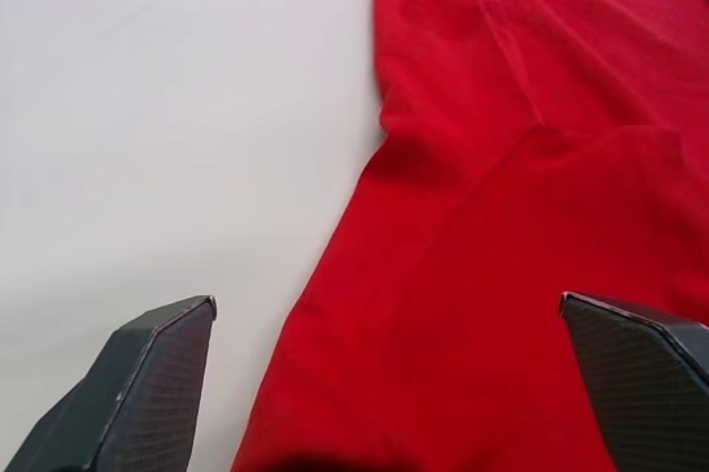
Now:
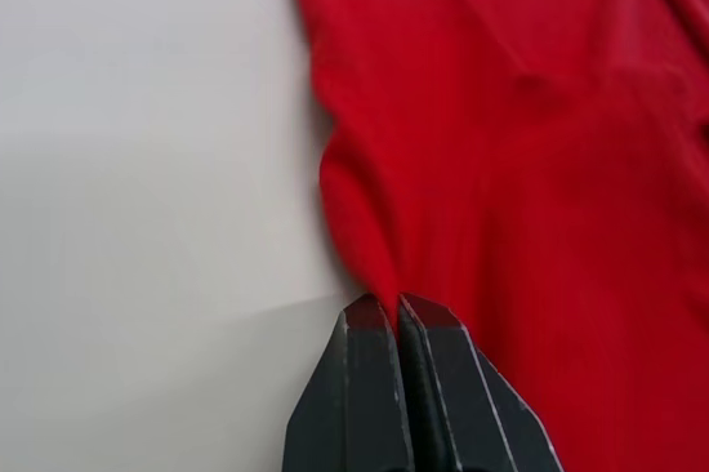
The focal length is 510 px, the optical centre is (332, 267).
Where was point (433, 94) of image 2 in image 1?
[494, 165]
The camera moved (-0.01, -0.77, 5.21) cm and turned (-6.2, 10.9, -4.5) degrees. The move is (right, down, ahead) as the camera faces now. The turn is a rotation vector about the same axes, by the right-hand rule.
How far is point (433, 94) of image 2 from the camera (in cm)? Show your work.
Same point in image 1: (494, 165)
Lens distortion: small
Corrected for the turn = (494, 165) rotated by (6.2, -10.9, 4.5) degrees = (404, 121)
Shift in x = 404 - 433 = -29 px
Pixels from centre = 404 - 332 = 72 px
Depth = (focal length * move right - pixels from centre * move ahead) / shift = (510 * (-0.01) - 72 * 5.21) / (-29) = (-5.1 - 375.12) / (-29) = -380.22 / (-29) = 13.1 cm
